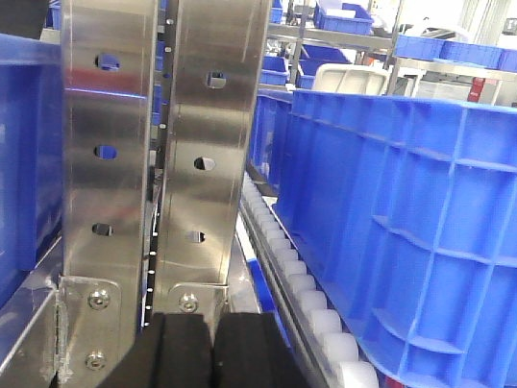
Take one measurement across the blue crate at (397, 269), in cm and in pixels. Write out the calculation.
Physical span ≈ 16.7 cm
Edges: (392, 377), (406, 98)
Span in the image = √((406 - 392)² + (377 - 98)²) = 279 px
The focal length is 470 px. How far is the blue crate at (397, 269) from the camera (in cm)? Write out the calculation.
Depth = focal length × physical span / span in the image = 470 × 16.7 / 279 = 28.1 cm
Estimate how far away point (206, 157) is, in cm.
27.9
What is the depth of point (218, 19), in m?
0.248
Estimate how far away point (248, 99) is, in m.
0.266
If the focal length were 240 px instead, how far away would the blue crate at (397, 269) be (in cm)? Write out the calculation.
Depth = focal length × physical span / span in the image = 240 × 16.7 / 279 = 14.4 cm
